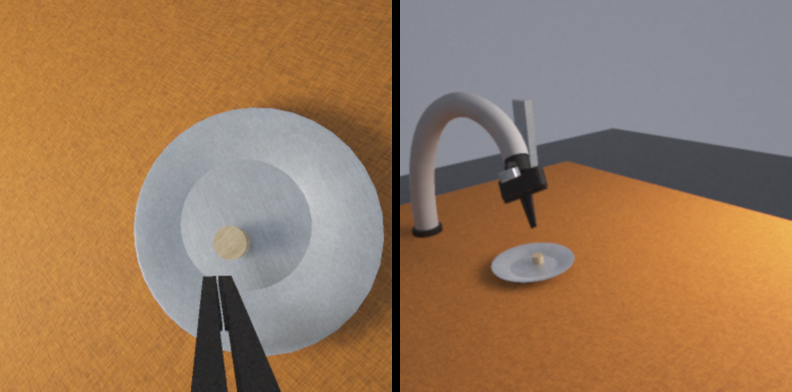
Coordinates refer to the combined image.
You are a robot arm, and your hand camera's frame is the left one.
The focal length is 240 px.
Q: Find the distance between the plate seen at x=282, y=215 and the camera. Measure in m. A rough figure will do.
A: 0.21 meters.
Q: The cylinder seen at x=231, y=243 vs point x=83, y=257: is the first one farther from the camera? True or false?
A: false
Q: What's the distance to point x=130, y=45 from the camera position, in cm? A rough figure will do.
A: About 32 centimeters from the camera.
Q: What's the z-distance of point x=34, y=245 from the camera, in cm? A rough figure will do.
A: Looks like 31 centimeters.
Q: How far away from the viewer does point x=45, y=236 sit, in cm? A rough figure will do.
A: I'd say 31 centimeters.
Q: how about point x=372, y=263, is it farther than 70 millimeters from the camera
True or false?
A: true
